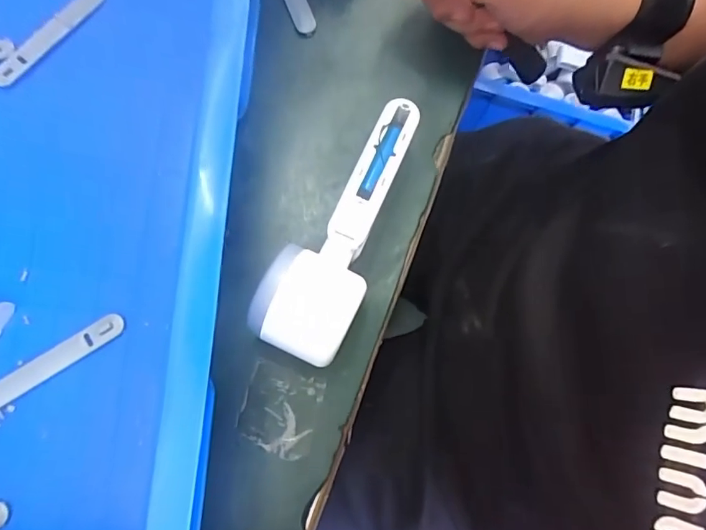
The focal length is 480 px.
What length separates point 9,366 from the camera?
0.960 feet

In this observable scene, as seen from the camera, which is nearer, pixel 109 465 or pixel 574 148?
pixel 109 465

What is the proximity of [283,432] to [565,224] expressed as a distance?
0.771 feet

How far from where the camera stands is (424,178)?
1.096ft

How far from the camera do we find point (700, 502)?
0.582 ft

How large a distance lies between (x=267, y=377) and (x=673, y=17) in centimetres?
35.2

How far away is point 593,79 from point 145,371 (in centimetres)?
35.4

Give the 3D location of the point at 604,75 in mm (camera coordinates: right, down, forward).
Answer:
(167, -126, 325)

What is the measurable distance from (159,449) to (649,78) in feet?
1.315

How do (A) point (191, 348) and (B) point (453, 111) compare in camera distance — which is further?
(B) point (453, 111)

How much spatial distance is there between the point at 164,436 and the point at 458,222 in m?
0.326

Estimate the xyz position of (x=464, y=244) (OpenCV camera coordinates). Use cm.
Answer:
(10.4, -1.9, 45.6)

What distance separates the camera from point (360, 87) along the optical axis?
1.144ft

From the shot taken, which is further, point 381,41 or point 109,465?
point 381,41

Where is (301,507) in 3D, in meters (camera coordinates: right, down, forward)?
(-0.032, 0.149, 0.295)

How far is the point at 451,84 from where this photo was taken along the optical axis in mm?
348

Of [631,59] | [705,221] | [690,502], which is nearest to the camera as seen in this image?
[690,502]

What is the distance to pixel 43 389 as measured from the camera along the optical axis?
29.2cm

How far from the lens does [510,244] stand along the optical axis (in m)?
0.387

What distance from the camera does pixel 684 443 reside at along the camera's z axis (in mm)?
189

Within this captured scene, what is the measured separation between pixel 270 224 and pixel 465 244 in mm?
206

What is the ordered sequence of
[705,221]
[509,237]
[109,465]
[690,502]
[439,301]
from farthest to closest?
[439,301] → [509,237] → [109,465] → [705,221] → [690,502]

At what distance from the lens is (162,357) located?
1.006ft
